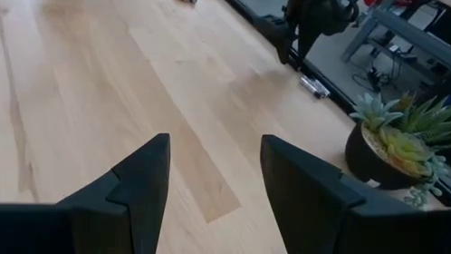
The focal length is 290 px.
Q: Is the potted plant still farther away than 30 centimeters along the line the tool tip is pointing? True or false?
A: False.
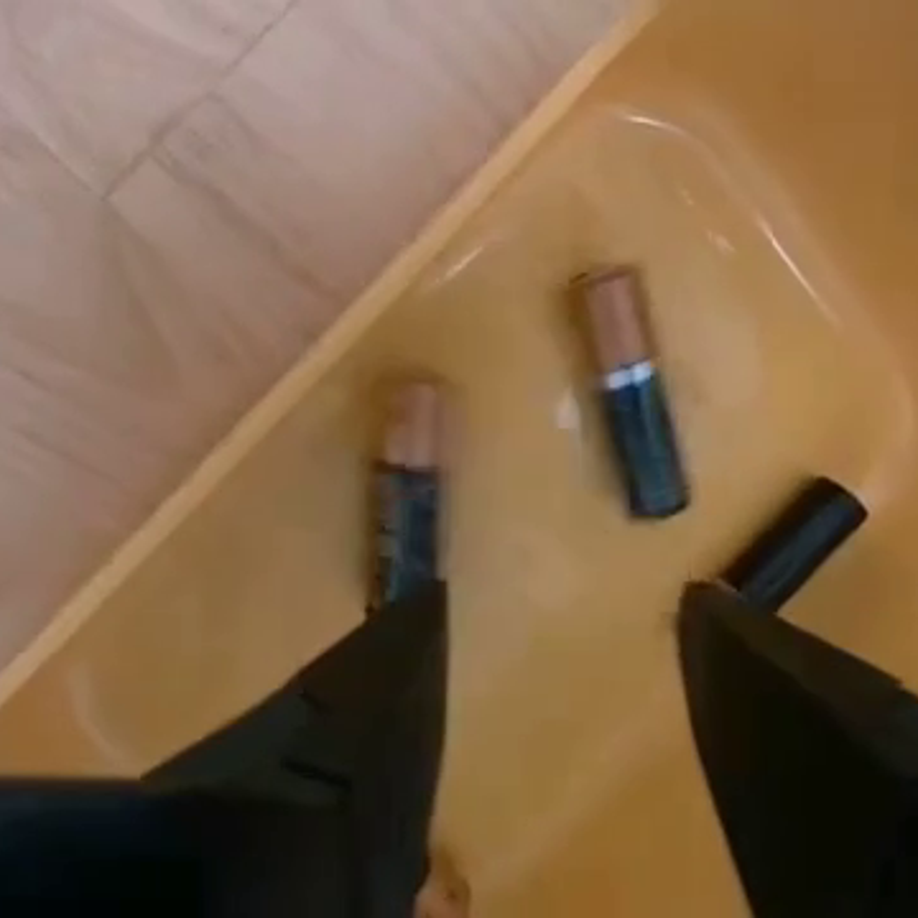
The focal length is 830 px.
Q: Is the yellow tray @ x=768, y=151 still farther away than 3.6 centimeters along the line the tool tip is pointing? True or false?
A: True.
